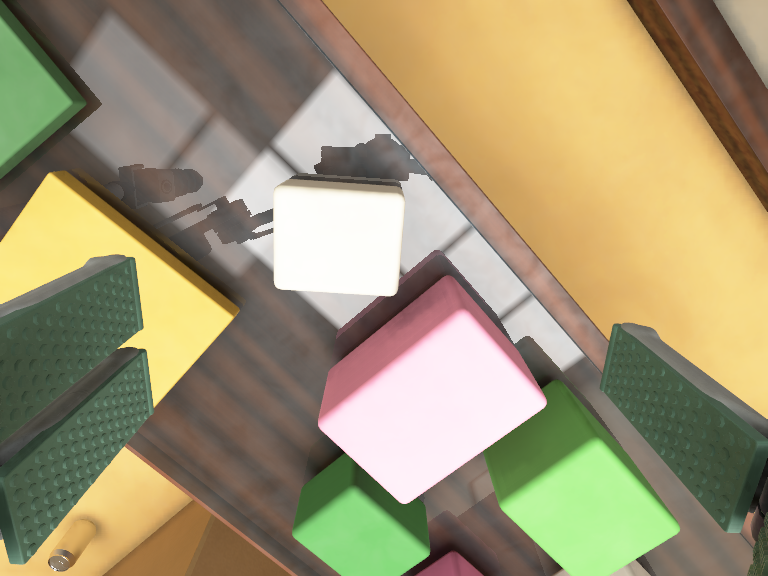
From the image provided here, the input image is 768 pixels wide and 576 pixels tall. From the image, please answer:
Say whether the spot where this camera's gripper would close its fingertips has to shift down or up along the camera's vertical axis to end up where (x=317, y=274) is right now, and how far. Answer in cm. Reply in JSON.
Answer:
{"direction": "up", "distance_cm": 3.4}

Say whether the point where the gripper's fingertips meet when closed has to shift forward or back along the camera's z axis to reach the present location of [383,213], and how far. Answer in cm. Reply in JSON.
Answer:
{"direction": "forward", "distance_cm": 26.5}

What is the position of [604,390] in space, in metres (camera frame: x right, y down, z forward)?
(0.080, 0.037, 0.176)

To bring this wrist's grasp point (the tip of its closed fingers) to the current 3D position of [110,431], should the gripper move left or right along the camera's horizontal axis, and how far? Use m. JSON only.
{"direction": "left", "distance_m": 0.084}

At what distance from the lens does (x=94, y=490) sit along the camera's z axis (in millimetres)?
1404

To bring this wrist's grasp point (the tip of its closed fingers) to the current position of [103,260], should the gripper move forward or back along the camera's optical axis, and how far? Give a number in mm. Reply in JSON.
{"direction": "back", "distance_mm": 21}

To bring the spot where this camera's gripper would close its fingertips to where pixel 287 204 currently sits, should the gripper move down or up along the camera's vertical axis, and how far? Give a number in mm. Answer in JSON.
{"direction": "up", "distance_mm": 96}

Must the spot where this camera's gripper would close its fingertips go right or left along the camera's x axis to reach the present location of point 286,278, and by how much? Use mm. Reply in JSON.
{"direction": "left", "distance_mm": 90}

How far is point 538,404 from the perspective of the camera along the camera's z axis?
0.446 meters

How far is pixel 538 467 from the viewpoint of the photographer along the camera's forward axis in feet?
1.556

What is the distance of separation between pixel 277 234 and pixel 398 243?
0.365ft

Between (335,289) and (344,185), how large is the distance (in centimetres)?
9.9

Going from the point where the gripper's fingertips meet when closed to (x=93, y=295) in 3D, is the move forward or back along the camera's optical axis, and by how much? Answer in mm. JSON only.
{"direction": "back", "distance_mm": 34}

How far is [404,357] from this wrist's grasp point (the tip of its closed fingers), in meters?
0.262

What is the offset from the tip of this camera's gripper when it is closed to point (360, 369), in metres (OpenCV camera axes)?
(-0.021, 0.059, 0.305)

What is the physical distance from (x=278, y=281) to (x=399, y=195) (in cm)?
13.9

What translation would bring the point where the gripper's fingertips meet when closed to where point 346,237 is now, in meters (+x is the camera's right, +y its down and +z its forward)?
(-0.032, -0.068, 0.272)

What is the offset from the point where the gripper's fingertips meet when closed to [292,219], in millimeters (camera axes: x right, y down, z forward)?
(-81, -83, 266)

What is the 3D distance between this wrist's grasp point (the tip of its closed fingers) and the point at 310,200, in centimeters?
28.6

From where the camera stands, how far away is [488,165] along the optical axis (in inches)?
43.79
